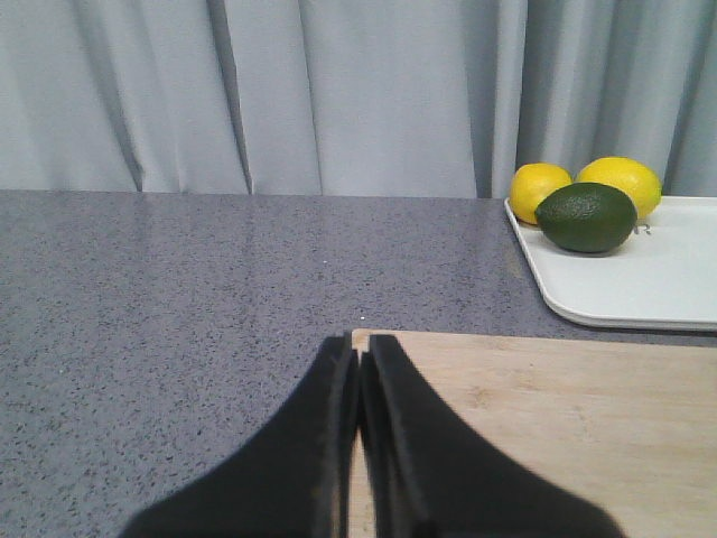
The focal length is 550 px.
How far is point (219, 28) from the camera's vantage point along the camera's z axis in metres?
0.611

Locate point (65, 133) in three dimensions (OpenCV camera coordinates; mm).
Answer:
(-354, -133, 668)

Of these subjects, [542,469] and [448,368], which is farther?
[448,368]

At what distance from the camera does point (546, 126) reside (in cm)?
66.6

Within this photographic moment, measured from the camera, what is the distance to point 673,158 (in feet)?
2.248

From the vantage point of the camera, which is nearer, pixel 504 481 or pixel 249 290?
pixel 504 481

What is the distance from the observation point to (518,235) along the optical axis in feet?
1.793

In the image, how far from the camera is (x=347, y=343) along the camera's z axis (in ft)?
0.380

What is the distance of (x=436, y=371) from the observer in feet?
1.121

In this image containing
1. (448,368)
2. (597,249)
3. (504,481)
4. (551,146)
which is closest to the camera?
(504,481)

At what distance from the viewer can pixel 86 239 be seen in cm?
57.0

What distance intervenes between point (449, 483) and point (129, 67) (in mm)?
665

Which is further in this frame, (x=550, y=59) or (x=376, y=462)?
(x=550, y=59)

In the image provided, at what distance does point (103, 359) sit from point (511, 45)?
19.88 inches

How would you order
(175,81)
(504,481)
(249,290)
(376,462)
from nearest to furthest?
(504,481) < (376,462) < (249,290) < (175,81)

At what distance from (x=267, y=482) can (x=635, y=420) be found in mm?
297

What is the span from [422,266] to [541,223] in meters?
0.120

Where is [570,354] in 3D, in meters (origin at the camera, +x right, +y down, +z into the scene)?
(0.137, 0.072, 0.358)

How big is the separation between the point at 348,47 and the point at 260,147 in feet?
0.508

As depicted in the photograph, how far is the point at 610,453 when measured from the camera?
28.3 centimetres

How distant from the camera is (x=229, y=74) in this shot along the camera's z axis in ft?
2.078

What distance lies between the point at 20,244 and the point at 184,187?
192 mm

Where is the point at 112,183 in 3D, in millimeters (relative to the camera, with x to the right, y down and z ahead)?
(-310, -76, 694)
